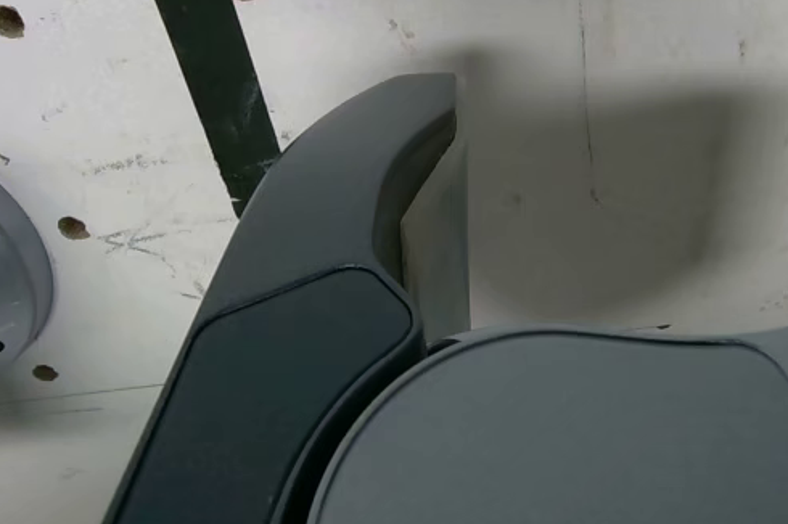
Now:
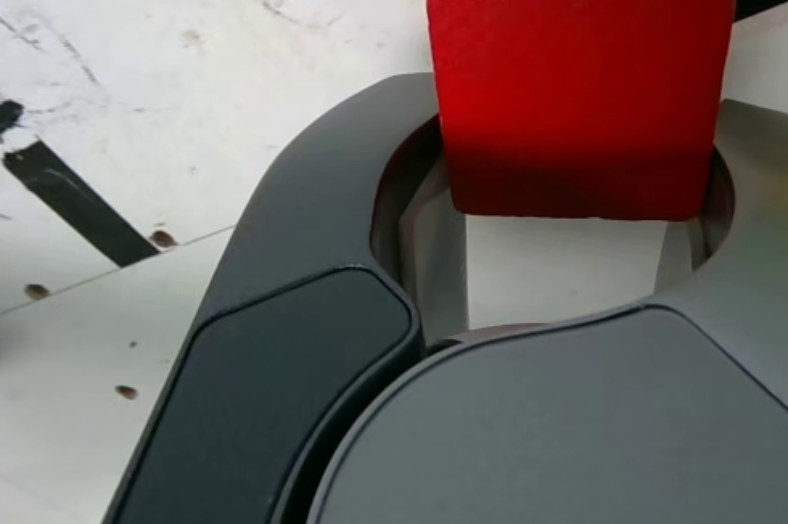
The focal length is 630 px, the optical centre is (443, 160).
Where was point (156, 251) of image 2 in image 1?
hidden
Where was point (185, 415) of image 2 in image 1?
on the gripper
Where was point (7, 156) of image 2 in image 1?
hidden
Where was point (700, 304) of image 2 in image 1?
on the gripper
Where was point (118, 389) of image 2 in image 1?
hidden
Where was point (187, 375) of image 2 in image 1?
on the gripper
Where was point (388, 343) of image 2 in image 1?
on the gripper
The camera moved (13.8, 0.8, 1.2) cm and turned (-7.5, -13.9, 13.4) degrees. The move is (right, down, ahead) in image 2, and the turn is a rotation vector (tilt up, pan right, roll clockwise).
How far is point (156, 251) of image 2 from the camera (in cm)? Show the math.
In image 1: hidden, so can't triangulate
Depth: about 23.1 cm
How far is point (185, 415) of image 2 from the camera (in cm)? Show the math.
In image 1: it moves with the camera, so can't triangulate
Depth: about 6.4 cm
